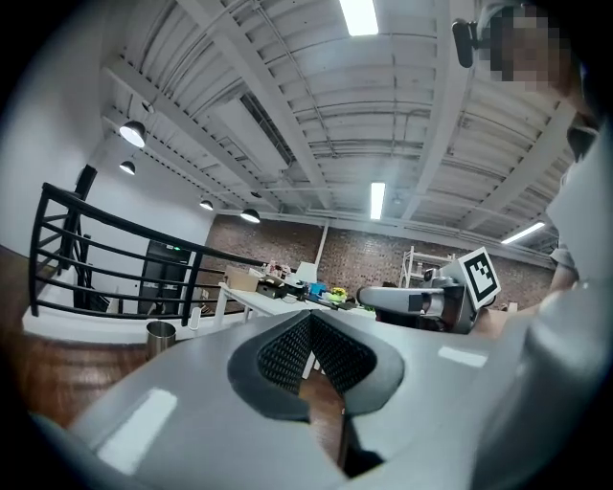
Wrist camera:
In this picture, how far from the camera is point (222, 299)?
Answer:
around 1.05m
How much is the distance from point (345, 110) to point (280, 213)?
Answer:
around 3.62m
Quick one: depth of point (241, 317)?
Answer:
around 1.83m
